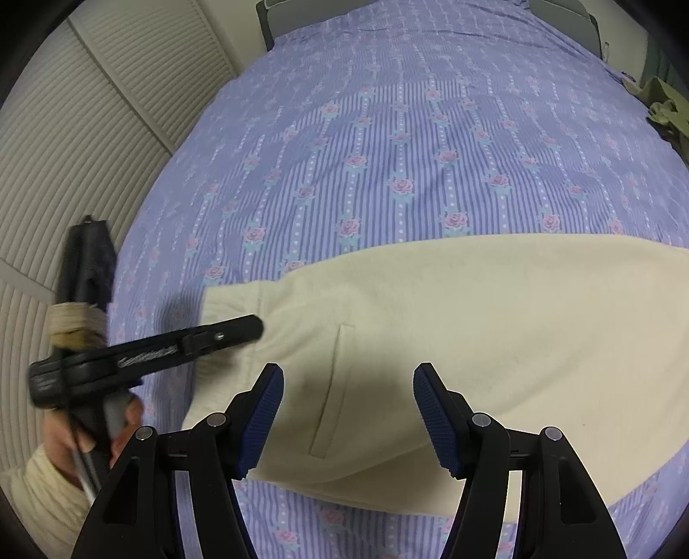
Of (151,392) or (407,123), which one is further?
(407,123)

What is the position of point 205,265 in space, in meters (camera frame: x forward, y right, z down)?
(0.275, -0.164, -0.036)

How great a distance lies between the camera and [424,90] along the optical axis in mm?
310

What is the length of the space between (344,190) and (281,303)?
0.134 metres

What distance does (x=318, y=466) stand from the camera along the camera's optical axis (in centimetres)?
16.7

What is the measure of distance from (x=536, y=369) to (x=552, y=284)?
2.89 inches

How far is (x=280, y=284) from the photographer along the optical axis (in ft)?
0.760

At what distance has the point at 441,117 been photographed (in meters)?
0.276

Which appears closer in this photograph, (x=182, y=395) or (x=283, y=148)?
(x=182, y=395)

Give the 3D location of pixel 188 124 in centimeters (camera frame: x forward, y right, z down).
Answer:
(100.8, -85.5, -92.5)

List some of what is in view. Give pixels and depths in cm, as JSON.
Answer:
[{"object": "pocket slit", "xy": [333, 389], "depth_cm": 18.8}, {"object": "bed", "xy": [388, 129], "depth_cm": 28.4}, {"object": "cream pants", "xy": [474, 327], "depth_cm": 18.1}]

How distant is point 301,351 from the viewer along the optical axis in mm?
204

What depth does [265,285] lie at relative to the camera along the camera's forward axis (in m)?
0.235

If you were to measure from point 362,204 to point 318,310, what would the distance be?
0.114m

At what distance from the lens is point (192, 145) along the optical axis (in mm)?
443

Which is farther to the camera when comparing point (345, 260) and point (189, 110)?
point (189, 110)

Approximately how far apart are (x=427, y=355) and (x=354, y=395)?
60mm

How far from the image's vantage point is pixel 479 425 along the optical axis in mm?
71
